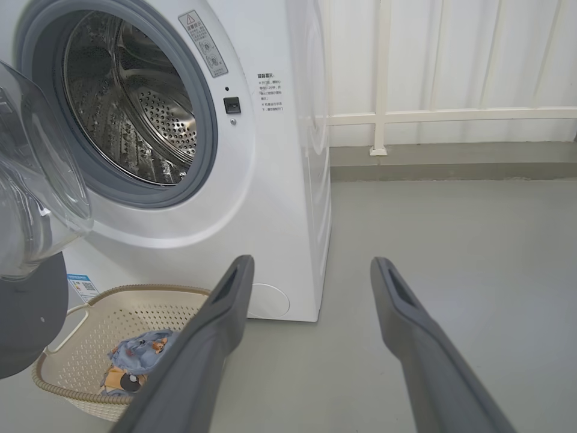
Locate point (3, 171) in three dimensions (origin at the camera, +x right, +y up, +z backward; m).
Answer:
(-0.273, 0.043, -0.283)

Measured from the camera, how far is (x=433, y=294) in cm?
63.3

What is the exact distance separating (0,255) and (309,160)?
36.9 centimetres

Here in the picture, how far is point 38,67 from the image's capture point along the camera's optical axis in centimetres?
43.7

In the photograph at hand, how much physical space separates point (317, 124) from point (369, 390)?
0.476m

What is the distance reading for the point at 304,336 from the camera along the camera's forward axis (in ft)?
1.942

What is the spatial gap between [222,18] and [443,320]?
0.627 metres

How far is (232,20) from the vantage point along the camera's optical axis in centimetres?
33.3

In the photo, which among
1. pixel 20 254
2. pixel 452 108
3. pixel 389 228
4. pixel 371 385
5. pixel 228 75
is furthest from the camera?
pixel 452 108

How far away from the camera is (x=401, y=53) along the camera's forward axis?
1.017 metres

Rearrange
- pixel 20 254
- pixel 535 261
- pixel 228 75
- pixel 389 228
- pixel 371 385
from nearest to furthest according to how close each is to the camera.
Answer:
pixel 20 254
pixel 228 75
pixel 371 385
pixel 535 261
pixel 389 228

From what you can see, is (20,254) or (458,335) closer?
(20,254)

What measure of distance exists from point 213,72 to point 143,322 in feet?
1.714

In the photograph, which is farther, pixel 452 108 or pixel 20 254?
pixel 452 108

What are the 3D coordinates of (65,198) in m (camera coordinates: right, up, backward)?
(-0.253, 0.021, -0.340)

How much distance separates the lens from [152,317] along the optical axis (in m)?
0.628

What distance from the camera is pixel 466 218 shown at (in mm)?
861

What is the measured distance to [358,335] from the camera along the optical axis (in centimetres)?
57.6

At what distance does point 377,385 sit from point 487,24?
3.691 feet

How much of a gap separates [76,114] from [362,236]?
71.1 centimetres

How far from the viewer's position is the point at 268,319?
0.641 metres

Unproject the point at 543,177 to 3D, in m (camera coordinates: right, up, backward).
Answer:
(0.892, 0.138, -0.972)

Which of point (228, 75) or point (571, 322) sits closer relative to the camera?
point (228, 75)
